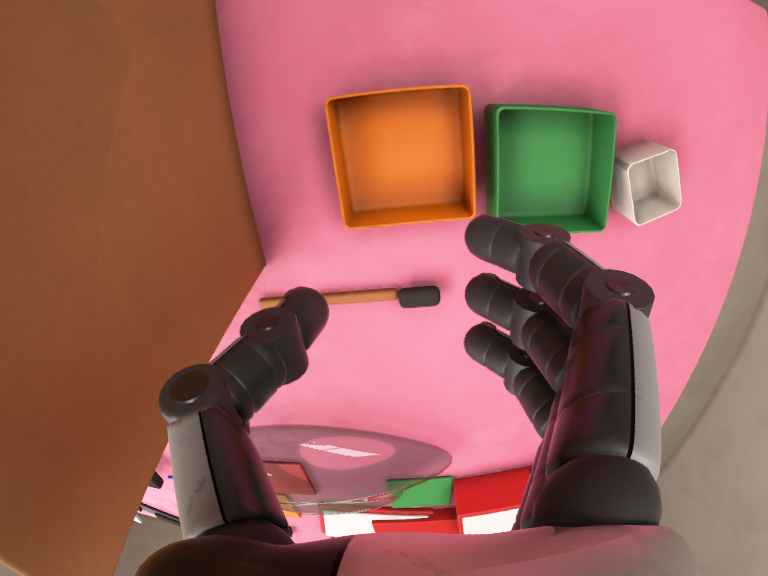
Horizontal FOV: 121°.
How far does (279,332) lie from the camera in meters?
0.11

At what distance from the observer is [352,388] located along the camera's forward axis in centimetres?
53.8

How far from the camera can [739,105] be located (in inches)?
11.08

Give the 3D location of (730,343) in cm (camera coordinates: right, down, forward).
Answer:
(209.4, 33.5, 147.5)

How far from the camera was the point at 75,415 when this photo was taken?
0.13 metres

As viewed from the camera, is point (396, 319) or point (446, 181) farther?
point (396, 319)

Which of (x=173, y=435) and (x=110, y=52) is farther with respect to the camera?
(x=110, y=52)

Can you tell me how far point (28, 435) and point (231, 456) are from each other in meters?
0.13

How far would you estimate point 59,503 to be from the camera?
103 mm

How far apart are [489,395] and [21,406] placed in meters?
0.57

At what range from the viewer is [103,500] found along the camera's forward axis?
133mm

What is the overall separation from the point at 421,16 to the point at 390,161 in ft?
0.51

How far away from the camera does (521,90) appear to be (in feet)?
1.04

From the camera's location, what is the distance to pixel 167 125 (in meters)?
0.23

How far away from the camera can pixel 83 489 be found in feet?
0.40

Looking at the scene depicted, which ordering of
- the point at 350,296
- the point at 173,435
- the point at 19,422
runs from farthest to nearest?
the point at 350,296 → the point at 19,422 → the point at 173,435

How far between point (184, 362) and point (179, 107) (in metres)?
0.20

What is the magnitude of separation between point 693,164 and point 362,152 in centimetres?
43.0

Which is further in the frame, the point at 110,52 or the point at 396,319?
the point at 396,319

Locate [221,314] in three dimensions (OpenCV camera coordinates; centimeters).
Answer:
(-14.8, 2.4, 30.9)

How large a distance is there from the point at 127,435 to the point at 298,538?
1.02m

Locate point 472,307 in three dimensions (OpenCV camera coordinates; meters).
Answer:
(0.032, 0.007, 0.128)

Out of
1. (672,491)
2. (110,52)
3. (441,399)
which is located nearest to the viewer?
(110,52)
